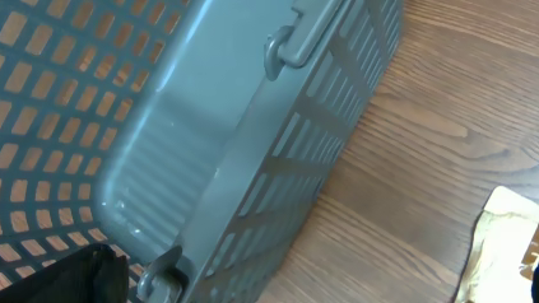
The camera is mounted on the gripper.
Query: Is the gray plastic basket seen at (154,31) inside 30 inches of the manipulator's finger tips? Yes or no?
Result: yes
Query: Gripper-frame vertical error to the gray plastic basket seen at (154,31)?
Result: down 1.3 inches
